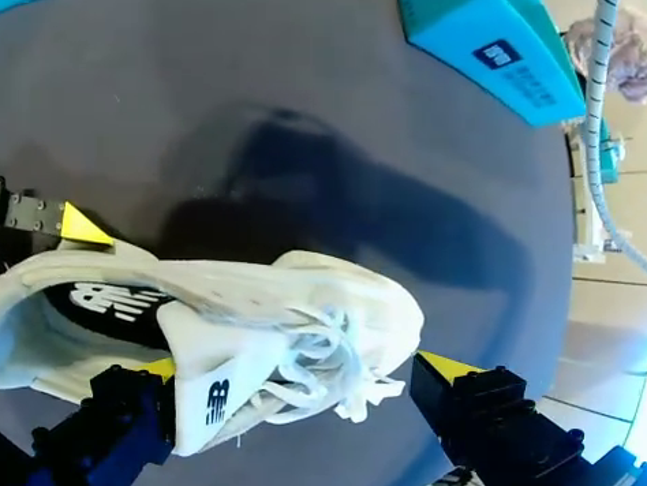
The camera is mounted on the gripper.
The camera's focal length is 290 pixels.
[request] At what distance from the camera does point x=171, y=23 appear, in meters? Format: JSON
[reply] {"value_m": 0.17}
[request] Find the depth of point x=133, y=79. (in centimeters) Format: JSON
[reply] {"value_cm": 16}
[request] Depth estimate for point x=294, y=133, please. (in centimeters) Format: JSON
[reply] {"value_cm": 22}
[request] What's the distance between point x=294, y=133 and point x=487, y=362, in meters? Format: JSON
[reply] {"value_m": 0.41}
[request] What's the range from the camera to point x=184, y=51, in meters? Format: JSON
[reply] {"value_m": 0.18}
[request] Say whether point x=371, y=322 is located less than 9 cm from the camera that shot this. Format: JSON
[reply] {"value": false}
